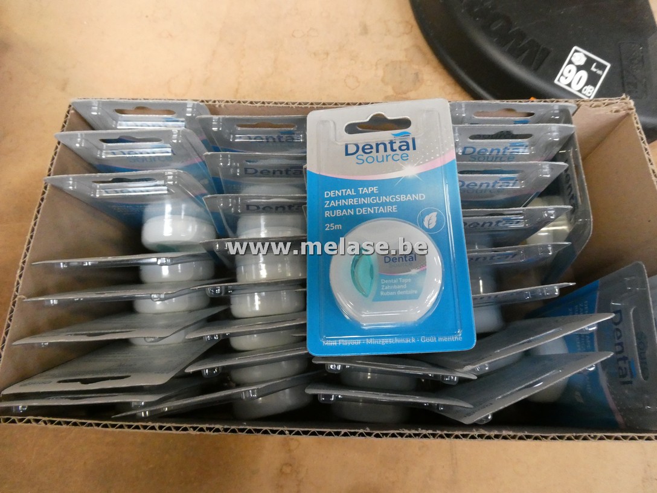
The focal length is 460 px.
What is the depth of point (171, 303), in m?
0.276
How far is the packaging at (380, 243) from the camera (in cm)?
19.8
